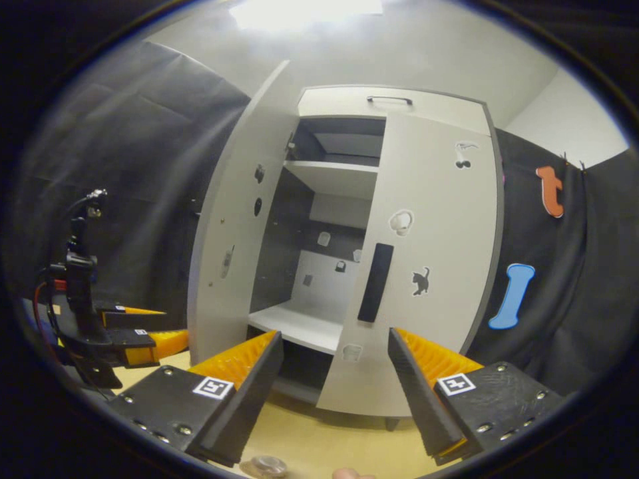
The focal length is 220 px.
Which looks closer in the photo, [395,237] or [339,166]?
[395,237]

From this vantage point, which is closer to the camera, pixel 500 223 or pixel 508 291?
pixel 500 223

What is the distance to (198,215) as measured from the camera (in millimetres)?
706

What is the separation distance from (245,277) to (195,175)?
55.1cm

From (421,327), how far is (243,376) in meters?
0.317

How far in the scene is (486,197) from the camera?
0.296m

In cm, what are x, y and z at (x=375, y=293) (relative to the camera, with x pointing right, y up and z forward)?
(8.6, -9.5, 30.9)

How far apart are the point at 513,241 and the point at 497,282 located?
0.588 ft

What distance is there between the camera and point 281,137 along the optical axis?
1.398ft

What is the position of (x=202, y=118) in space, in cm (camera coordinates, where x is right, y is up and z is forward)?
(-45.2, 52.0, 59.7)

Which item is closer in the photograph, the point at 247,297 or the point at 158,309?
the point at 247,297

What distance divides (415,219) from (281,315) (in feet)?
1.494

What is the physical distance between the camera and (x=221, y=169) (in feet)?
0.976

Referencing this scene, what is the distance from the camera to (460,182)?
31.4 centimetres

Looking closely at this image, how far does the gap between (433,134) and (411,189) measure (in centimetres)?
16.3

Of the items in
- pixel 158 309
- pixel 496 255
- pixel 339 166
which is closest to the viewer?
pixel 496 255

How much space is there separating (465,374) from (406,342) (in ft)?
0.196

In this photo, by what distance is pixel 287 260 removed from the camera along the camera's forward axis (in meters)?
0.649

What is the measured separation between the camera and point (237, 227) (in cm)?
37.5

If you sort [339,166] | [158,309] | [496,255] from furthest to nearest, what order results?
[158,309], [339,166], [496,255]

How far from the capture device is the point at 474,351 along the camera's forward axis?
552 millimetres

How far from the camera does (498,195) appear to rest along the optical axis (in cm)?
28.8

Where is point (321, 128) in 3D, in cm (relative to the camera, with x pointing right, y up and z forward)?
(0.0, 35.0, 51.9)
